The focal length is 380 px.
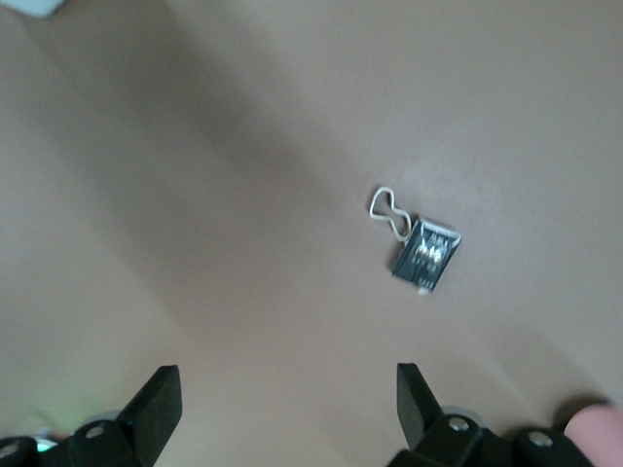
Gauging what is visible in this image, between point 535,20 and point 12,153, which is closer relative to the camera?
point 535,20

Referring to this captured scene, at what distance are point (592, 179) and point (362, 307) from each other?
296mm

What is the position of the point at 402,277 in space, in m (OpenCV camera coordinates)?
(0.102, 0.049, 0.434)

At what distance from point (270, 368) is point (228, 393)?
0.244ft

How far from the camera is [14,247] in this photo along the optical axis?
0.517 metres

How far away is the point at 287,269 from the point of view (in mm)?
475

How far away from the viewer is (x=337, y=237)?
1.509 ft

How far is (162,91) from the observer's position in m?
0.450

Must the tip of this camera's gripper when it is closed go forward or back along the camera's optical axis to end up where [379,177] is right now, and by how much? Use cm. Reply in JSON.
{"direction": "forward", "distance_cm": 27.6}

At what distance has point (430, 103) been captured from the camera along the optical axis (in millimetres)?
417

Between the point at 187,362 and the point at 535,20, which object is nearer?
the point at 535,20

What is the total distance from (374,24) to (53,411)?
0.695 metres

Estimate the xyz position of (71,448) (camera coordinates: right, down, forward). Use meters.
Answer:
(-0.064, 0.056, 0.099)

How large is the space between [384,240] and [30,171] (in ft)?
1.535

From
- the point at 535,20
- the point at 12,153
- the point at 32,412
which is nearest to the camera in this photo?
the point at 535,20

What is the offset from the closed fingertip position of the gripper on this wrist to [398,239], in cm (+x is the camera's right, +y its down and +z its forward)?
(11.2, -5.4, 28.8)

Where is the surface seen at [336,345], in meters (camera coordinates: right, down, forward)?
(0.029, 0.144, 0.488)

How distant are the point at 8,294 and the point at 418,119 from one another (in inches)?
23.79

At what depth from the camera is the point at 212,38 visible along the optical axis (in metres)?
0.431

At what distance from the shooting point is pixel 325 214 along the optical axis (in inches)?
17.95

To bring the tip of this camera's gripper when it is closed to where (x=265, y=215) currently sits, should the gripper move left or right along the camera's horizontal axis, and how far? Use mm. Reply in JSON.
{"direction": "left", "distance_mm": 49}

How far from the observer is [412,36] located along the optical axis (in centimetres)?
40.6

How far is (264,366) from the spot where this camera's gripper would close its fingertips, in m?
0.366

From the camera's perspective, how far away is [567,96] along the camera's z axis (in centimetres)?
39.9

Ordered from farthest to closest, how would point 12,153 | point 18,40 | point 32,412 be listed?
point 32,412
point 12,153
point 18,40

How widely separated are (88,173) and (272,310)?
29.6 cm
